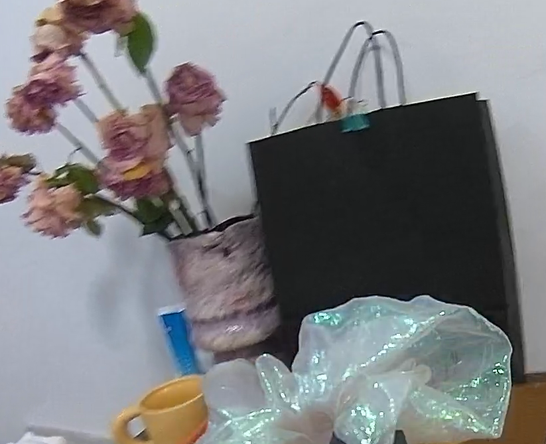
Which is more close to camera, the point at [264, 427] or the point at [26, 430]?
The point at [264, 427].

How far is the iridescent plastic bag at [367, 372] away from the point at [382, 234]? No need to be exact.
About 34 cm.

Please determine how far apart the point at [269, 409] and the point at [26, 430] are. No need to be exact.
About 138 cm.

